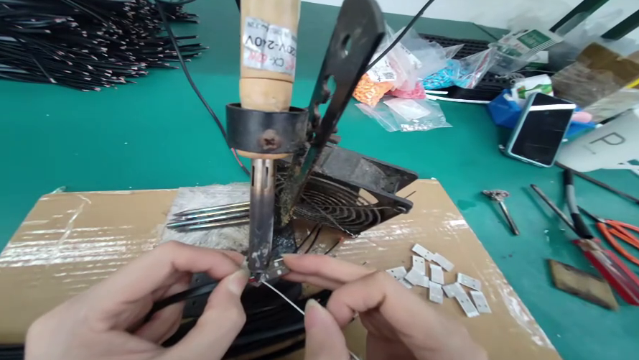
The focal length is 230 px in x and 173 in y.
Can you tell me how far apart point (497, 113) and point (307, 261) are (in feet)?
1.78

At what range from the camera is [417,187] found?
323 millimetres

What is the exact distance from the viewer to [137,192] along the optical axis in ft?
0.77

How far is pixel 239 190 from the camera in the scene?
205 mm

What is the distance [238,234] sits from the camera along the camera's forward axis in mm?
181

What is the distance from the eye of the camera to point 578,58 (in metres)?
0.48

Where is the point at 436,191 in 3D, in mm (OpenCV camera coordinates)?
(156, 18, 325)

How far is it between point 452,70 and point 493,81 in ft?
0.39

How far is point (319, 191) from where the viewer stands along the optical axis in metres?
0.18

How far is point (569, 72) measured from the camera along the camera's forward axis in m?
0.49

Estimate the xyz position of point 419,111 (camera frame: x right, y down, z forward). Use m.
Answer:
(0.185, -0.170, 0.428)

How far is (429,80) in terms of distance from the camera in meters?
0.46

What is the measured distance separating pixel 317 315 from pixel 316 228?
0.422 ft

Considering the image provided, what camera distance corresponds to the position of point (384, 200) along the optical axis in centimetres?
17.1

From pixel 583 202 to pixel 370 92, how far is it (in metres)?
0.39

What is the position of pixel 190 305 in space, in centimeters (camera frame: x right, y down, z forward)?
(-7.2, 9.1, 12.8)
